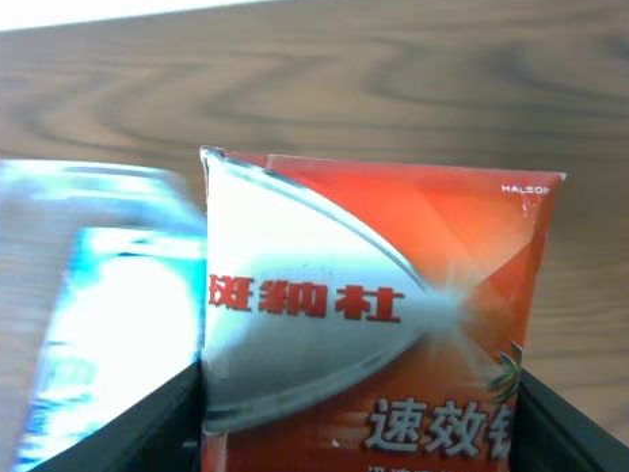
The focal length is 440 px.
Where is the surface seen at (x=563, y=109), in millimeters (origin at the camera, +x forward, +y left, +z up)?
(286, -171, 87)

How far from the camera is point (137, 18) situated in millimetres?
424

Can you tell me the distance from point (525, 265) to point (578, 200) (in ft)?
0.793

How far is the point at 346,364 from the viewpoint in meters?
0.075

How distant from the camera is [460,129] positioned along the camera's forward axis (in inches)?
11.99

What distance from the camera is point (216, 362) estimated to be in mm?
79

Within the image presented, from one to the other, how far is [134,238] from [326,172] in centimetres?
28.3

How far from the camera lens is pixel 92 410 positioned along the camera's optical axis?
11.56 inches

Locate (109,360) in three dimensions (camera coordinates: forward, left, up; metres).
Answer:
(0.300, 0.133, -0.081)

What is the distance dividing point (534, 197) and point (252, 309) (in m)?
0.052

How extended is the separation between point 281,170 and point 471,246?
0.035 metres

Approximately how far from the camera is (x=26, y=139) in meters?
0.426

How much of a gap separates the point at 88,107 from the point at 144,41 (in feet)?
0.257

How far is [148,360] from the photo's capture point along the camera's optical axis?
0.964 ft

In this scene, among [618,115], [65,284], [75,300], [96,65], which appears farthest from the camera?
[96,65]

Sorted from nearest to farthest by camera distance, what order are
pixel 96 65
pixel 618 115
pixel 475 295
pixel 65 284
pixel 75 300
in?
1. pixel 475 295
2. pixel 618 115
3. pixel 75 300
4. pixel 65 284
5. pixel 96 65

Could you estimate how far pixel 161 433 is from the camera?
0.072 metres

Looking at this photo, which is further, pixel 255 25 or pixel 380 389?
pixel 255 25

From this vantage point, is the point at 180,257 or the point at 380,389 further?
the point at 180,257

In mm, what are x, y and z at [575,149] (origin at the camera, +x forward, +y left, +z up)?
(277, -174, 57)

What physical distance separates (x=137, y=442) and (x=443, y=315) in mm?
50

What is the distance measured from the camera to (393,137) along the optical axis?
0.318m

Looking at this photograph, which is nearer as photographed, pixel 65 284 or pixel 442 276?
pixel 442 276
